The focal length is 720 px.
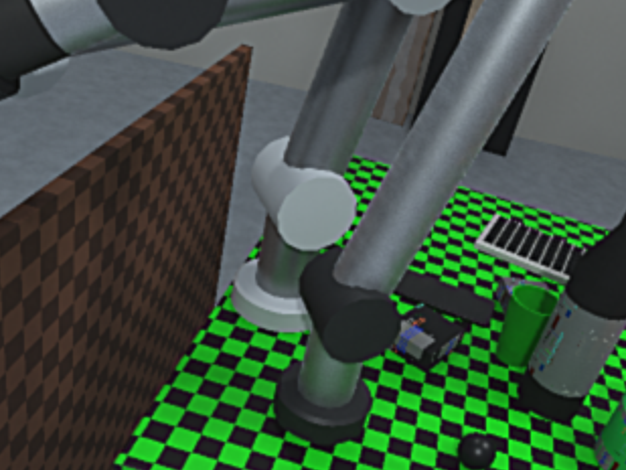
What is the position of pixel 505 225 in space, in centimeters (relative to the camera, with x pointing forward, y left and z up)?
(120.7, -32.4, 1.4)

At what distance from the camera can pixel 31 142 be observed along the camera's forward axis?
2731mm

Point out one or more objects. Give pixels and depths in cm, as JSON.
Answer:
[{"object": "ball", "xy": [477, 452], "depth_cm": 69.6}, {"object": "phone", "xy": [446, 298], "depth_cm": 98.2}]

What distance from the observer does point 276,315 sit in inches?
33.08

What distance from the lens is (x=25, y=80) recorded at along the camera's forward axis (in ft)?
2.071

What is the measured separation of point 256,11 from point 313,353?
1.049 feet

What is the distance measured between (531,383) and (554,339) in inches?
2.64

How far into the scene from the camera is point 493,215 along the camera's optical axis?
126.6 centimetres

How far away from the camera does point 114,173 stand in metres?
0.885

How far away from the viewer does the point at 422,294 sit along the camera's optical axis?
0.978 metres

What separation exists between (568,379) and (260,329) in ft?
1.174

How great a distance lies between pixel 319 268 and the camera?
67.9cm

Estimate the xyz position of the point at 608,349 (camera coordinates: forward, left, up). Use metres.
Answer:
(0.764, -0.322, -0.125)

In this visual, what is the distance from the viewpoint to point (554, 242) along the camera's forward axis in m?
1.185
